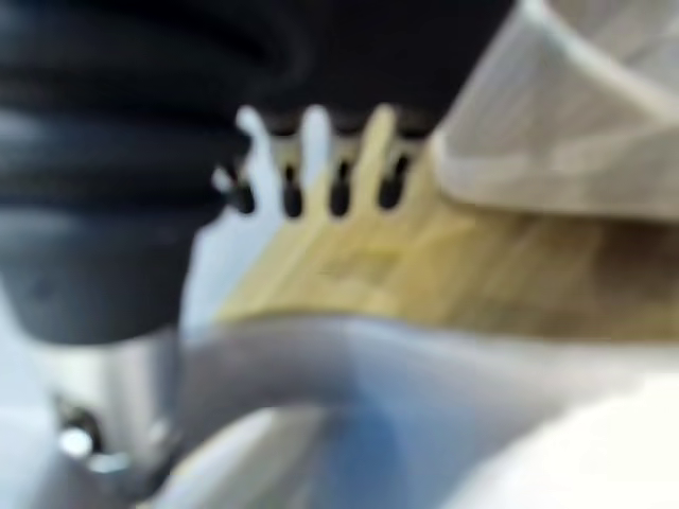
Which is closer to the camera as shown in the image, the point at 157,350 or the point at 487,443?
the point at 157,350

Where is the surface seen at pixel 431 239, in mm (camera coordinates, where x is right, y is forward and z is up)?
(62, 193, 18)

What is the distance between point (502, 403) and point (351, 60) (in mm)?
128

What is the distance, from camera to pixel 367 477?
0.141 metres

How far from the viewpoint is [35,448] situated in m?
0.150

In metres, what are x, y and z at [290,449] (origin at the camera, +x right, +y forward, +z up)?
(-0.015, 0.156, -0.083)

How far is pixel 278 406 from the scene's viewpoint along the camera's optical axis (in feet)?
0.526

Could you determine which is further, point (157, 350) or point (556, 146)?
point (556, 146)

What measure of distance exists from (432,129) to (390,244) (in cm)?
11.6

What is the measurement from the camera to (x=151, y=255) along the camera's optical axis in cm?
6.3

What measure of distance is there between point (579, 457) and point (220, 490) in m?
0.143

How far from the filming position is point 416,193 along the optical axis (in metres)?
0.209

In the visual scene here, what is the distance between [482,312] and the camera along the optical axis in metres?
0.166

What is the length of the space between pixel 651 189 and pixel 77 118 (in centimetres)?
19.5

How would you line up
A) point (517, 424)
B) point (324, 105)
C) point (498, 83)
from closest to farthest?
point (324, 105) → point (517, 424) → point (498, 83)

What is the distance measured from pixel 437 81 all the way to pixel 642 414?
12.6cm

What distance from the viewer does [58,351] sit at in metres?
0.077

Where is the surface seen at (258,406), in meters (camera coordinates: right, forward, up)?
(-0.031, 0.158, -0.064)

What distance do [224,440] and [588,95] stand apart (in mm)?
224

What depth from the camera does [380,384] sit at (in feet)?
0.473

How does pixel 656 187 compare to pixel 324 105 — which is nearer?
pixel 324 105

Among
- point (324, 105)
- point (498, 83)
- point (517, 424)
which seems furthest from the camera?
point (498, 83)

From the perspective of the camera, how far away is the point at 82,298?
6.6cm
